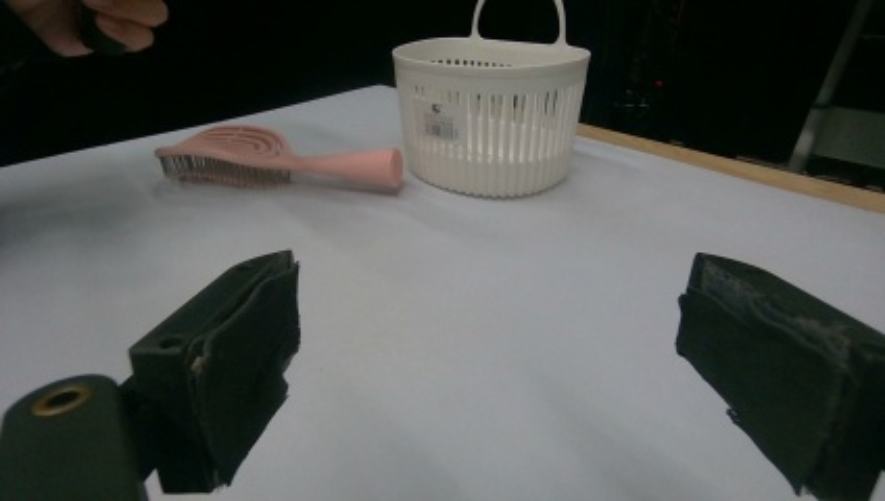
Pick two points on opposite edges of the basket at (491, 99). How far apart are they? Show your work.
Real size ≈ 14.0 cm
Edges: (399, 99), (581, 99)
Apparent size = 581 - 399 = 182 px
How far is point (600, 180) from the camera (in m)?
0.388
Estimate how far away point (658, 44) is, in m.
1.911
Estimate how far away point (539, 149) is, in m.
0.344
